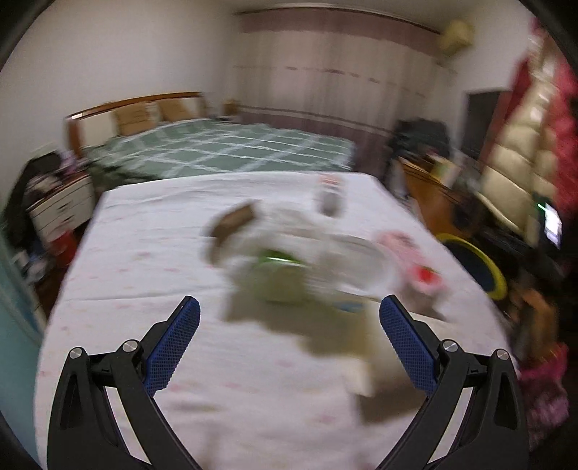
Looking through the camera, the surface at <363, 70> is about 2.2 m away.
Measured point to point, the surface at <343, 124> and the surface at <164, 281> are 3.0 m apart.
From the lens, the surface at <165, 108> is about 1.9 m away.
The surface at <343, 124> has a depth from the camera of 2.7 m.
A straight line from the surface at <368, 57> to the surface at <208, 93> would be 2.3 m long.
From where the picture was taken, the surface at <300, 52> is about 2.3 m away.
